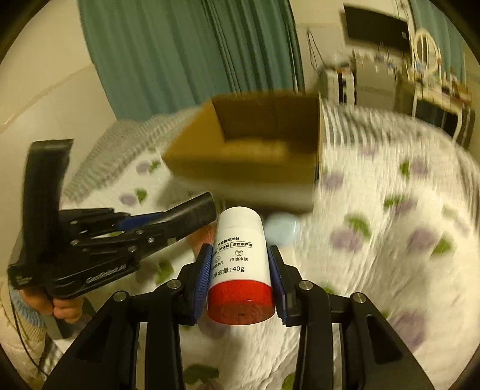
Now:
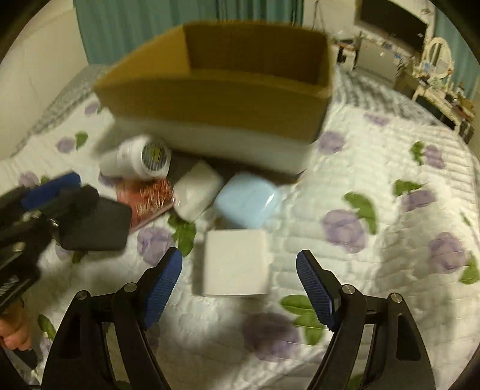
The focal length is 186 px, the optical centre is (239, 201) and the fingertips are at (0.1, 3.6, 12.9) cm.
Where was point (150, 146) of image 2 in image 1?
[211, 198]
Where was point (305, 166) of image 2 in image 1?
[315, 202]
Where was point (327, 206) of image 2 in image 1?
[333, 225]
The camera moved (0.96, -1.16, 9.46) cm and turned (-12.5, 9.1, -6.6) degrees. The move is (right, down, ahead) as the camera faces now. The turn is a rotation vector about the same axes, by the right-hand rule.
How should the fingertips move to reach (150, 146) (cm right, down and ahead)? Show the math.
Same point in image 1: (211, 198)
Lens distortion: too large to triangulate
Depth by eye ≈ 14.7 cm
Right of the camera ≈ -7.9 cm
Down from the camera ≈ -4.9 cm
From the fingertips = (right, down, depth) - fingertips = (-7.9, -4.9, 14.7) - (0.1, 3.6, 12.9) = (-8.0, -8.5, 1.8) cm
Would the fingertips close on that exact spot? no
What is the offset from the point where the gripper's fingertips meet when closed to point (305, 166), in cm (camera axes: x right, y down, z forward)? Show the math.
Same point in image 1: (315, 202)
Lens distortion: too large to triangulate
Depth by eye ≈ 14.7 cm
Right of the camera ≈ 5.5 cm
Down from the camera ≈ -2.9 cm
From the fingertips = (right, down, depth) - fingertips = (5.5, -2.9, 14.7) - (0.1, 3.6, 12.9) = (5.4, -6.5, 1.8) cm
Would the fingertips close on that exact spot? no
